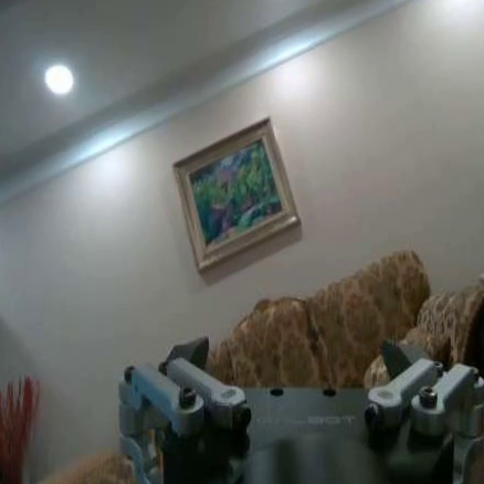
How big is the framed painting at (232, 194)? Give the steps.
Physical span ≈ 79.6 cm
Endpoints: (186, 217), (284, 170)
Span in the image = √((284 − 186)² + (217 − 170)²) = 109 px
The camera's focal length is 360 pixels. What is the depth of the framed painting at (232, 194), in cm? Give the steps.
Depth = focal length × physical span ÷ span in the image = 360 × 79.6 ÷ 109 = 262.9 cm
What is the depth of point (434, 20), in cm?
289.8
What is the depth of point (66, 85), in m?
2.533
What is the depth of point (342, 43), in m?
2.912
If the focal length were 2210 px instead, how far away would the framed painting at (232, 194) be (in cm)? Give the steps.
Depth = focal length × physical span ÷ span in the image = 2210 × 79.6 ÷ 109 = 1613.9 cm
